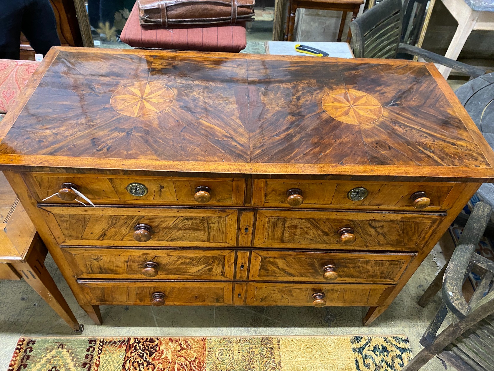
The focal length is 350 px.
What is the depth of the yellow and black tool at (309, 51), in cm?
196.9
